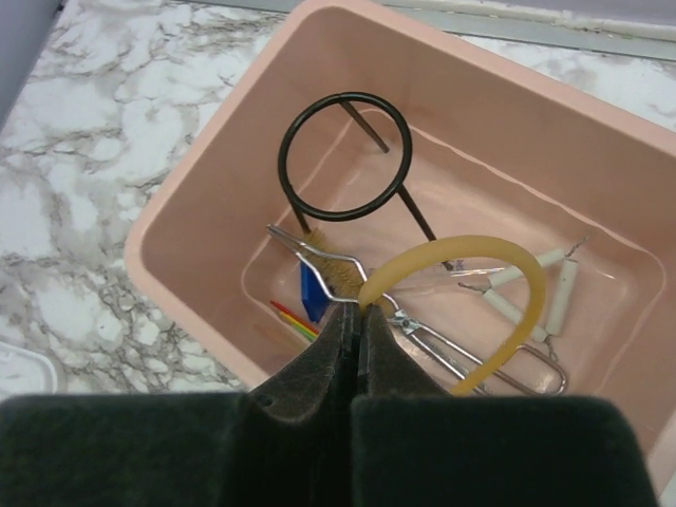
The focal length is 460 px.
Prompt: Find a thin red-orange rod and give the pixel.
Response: (x=289, y=315)

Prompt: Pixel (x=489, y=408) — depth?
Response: 1.3 inches

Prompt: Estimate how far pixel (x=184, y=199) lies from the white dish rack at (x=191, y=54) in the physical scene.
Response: not in the image

